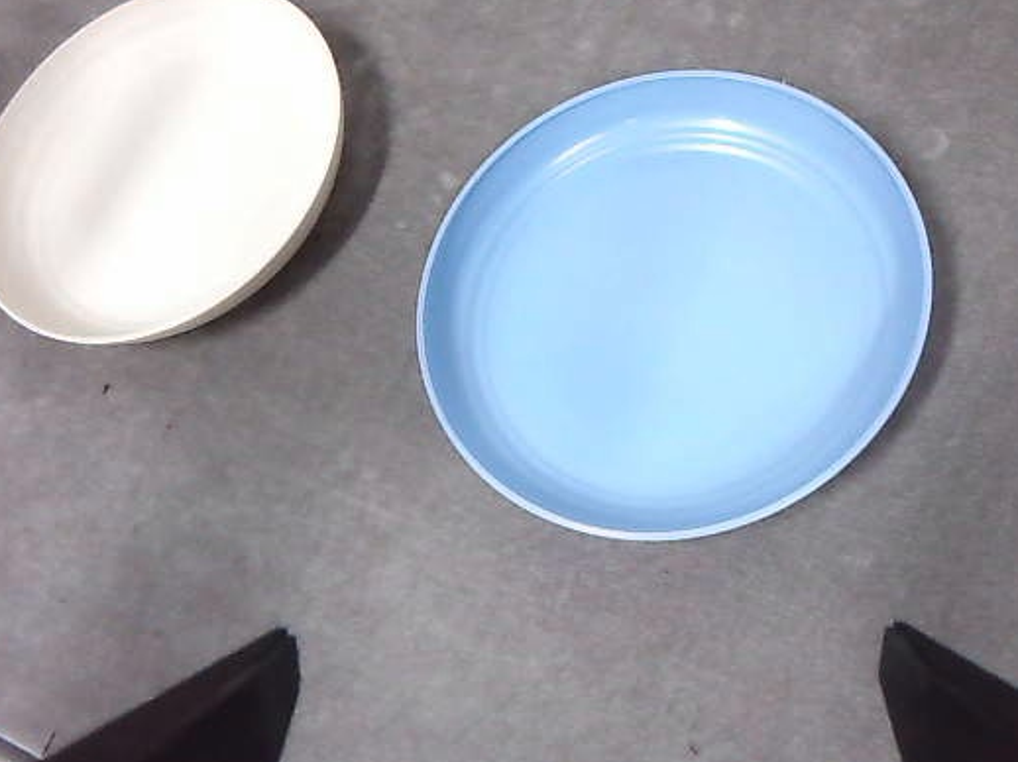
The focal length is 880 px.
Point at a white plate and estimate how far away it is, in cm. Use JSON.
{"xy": [156, 169], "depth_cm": 45.4}
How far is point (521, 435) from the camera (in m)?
0.36
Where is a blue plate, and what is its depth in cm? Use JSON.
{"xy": [677, 287], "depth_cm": 36.8}
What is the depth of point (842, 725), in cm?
30.6
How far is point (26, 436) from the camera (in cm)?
42.4
